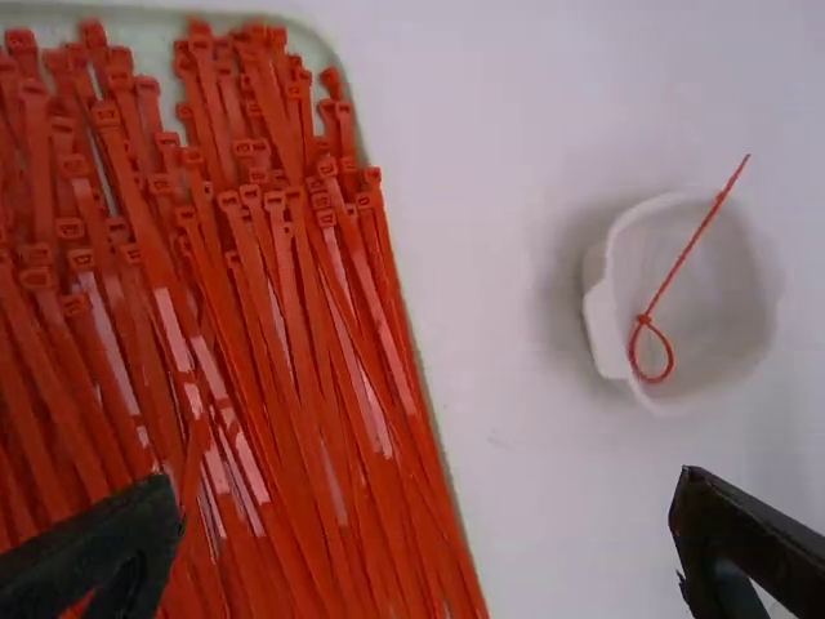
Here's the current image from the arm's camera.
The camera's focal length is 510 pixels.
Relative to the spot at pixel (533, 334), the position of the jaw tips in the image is lower.
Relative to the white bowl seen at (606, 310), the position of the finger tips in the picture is lower.
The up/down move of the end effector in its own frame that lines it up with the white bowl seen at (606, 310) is 2 inches down.
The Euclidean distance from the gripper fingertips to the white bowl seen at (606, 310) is 9 inches.
